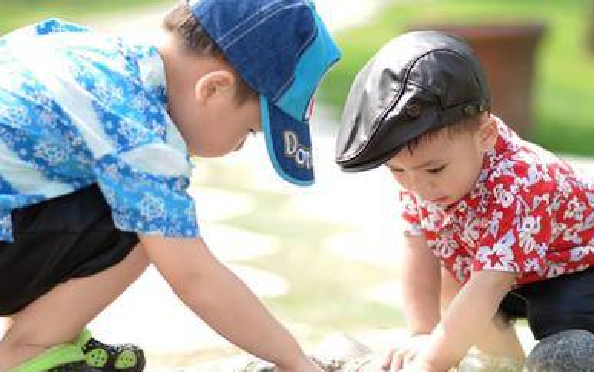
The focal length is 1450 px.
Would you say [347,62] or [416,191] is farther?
[347,62]

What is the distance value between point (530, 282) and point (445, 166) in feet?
1.40

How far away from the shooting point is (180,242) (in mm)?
2644

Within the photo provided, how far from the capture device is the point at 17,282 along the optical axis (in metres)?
2.73

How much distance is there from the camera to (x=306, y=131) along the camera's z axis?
2.91 m

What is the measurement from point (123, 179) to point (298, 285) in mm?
2223

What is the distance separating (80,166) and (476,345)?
1058 mm

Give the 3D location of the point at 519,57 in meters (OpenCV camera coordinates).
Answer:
(1.31, -0.75, 8.56)

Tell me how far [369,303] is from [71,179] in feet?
6.60

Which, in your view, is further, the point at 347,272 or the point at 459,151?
the point at 347,272

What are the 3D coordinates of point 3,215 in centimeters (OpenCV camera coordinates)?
(-54, 6, 270)

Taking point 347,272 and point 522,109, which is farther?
point 522,109

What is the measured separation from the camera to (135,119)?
2.71 metres

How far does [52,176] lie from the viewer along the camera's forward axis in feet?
9.00

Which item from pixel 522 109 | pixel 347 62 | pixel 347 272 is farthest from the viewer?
pixel 347 62

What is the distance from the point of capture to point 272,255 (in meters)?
5.25

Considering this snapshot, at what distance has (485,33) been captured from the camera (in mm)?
8447

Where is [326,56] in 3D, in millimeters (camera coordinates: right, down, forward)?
(57, -254, 2863)

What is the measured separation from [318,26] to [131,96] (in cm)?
40

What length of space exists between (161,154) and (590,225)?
1.13 metres

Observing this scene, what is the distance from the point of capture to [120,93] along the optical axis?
274cm

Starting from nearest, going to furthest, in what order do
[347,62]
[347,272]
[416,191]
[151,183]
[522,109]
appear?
[151,183] < [416,191] < [347,272] < [522,109] < [347,62]

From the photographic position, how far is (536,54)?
869cm
